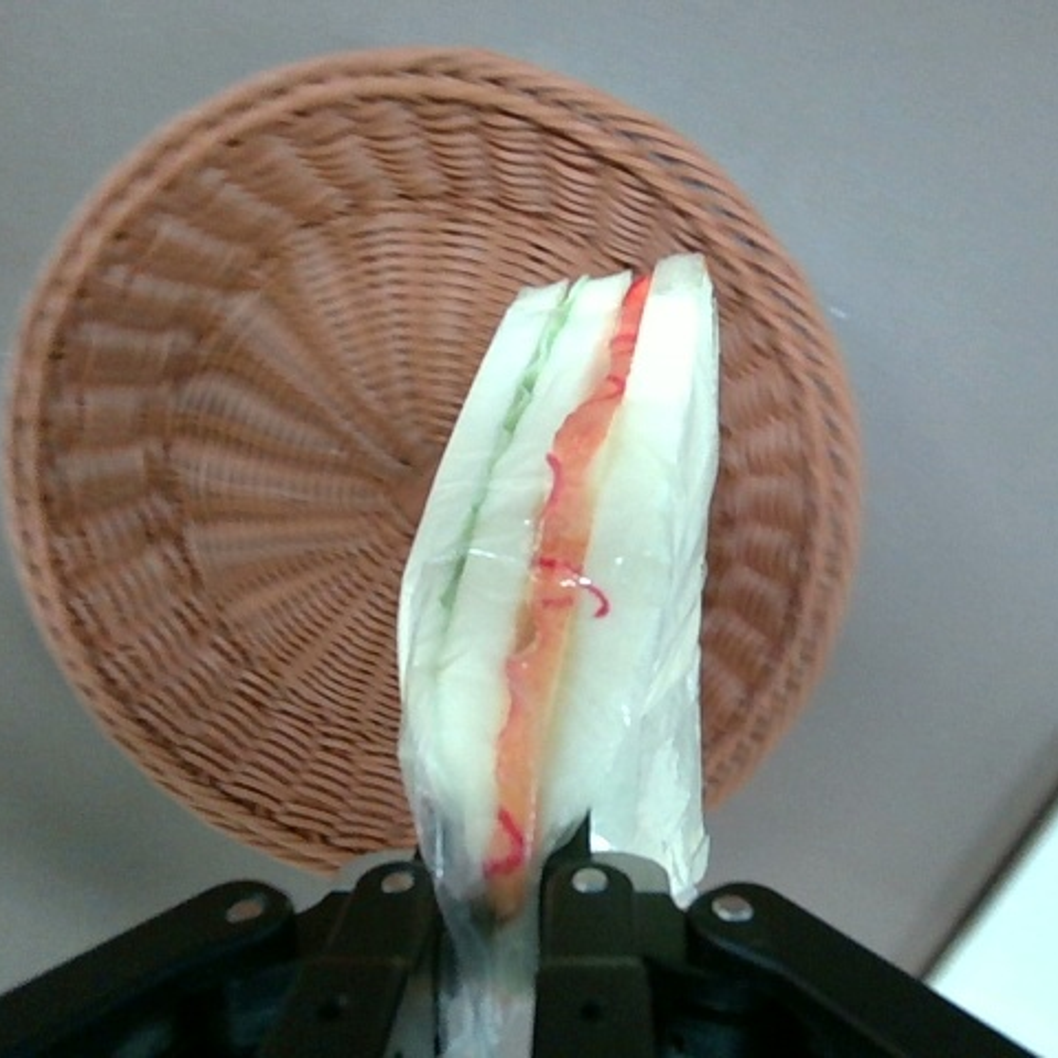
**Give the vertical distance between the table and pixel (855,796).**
It's 0.0cm up.

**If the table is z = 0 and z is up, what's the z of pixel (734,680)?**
Its height is 4.2cm.

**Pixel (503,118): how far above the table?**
It's 5.1cm up.

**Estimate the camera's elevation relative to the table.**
It's 33.8cm up.

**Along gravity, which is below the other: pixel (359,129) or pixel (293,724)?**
It's pixel (293,724).

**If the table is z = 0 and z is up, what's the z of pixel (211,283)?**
Its height is 2.1cm.

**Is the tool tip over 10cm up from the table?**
yes

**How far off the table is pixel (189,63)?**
Its height is 0.0cm.

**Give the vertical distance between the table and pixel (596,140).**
It's 5.8cm up.

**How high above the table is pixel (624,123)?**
Its height is 5.6cm.

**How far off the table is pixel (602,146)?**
It's 5.8cm up.

